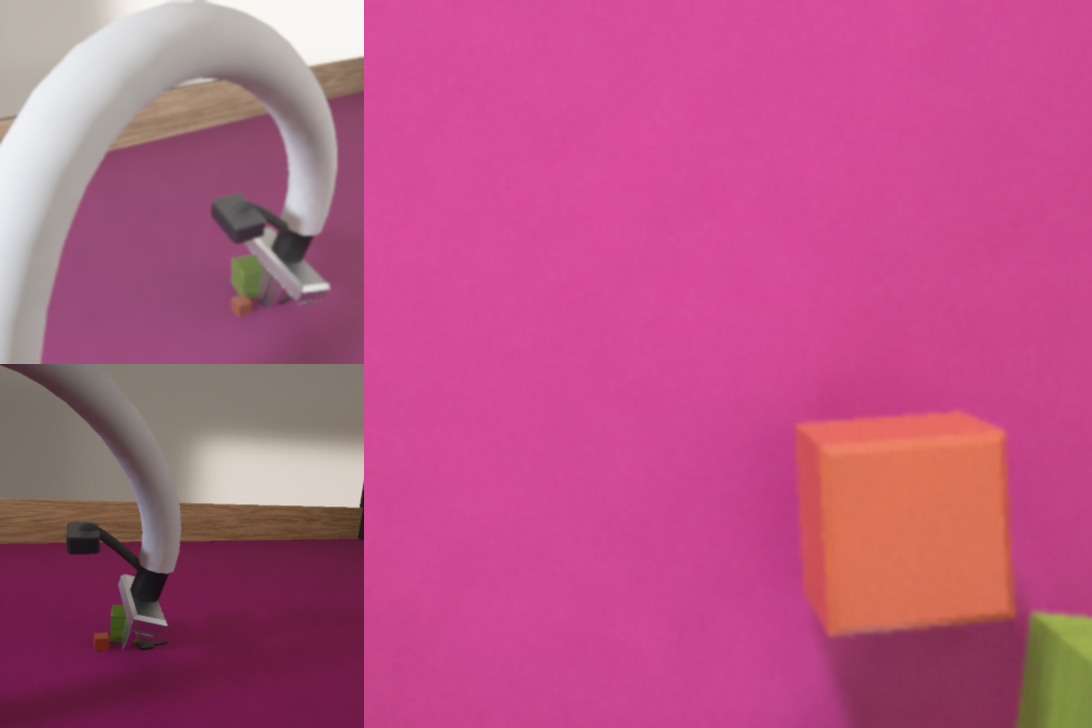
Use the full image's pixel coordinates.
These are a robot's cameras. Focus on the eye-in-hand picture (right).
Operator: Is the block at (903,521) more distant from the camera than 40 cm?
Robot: no
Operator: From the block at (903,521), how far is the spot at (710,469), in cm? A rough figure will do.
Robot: 3
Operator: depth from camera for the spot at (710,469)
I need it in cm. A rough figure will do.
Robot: 17
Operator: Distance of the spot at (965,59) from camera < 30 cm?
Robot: yes
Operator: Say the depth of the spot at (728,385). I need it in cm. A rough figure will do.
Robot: 16
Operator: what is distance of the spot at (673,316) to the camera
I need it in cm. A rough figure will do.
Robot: 16
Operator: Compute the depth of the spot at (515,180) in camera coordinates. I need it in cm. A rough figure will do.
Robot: 16
